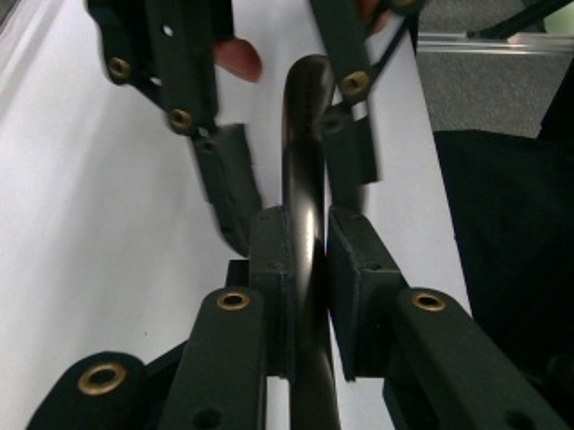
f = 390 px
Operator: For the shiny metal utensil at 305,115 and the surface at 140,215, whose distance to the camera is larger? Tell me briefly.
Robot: I'd go with the surface at 140,215.
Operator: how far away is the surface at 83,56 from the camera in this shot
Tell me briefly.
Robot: Around 233 millimetres.
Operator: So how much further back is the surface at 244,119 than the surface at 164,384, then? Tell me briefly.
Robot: Looks like 147 millimetres.
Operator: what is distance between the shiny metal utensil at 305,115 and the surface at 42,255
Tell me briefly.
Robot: Somewhere around 137 millimetres.
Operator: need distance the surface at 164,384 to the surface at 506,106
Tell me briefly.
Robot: Just about 1169 millimetres.
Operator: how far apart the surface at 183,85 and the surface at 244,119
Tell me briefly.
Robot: 95 millimetres
